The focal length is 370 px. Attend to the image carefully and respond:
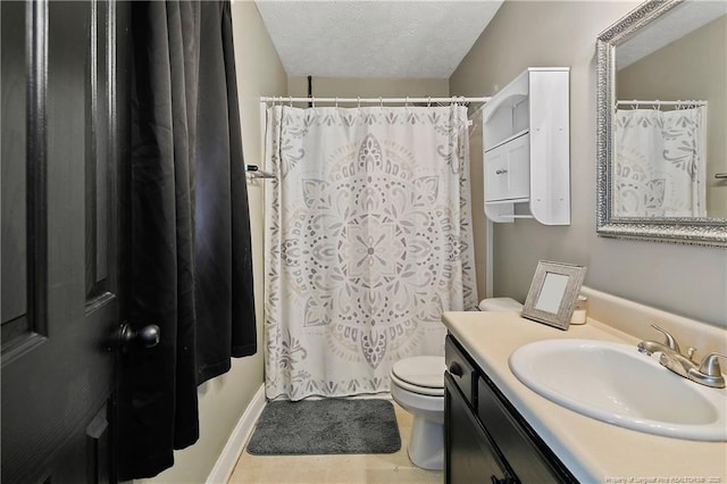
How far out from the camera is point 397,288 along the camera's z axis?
2.26 m

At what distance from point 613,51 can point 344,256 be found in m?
1.57

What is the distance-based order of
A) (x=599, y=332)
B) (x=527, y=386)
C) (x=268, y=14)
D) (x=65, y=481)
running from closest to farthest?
1. (x=65, y=481)
2. (x=527, y=386)
3. (x=599, y=332)
4. (x=268, y=14)

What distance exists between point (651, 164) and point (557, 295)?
479 millimetres

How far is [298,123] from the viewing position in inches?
87.5

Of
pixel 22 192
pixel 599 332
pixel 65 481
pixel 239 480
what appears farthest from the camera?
pixel 239 480

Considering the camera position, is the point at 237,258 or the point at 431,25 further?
the point at 431,25

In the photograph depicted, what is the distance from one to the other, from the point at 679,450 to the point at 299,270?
1.91 m

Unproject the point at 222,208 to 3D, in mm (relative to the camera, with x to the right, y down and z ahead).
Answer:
(-458, -108, 1185)

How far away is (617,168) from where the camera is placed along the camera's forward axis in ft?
3.90

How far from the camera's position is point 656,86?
1.04 m

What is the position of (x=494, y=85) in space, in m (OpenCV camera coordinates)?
(0.79, -0.94, 2.21)

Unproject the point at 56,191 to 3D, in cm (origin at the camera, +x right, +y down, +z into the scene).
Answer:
(-41, -7, 49)

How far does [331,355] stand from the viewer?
2.29 m

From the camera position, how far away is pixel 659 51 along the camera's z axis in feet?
3.38

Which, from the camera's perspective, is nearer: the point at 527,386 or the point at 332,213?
the point at 527,386

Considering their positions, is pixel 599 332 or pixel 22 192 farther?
pixel 599 332

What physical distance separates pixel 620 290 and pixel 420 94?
8.20 feet

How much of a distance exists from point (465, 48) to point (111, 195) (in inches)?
102

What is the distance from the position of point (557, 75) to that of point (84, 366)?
1717mm

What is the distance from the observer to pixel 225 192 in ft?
3.92

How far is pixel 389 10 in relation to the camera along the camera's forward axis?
6.97ft

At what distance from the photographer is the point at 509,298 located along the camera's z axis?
2.03 metres
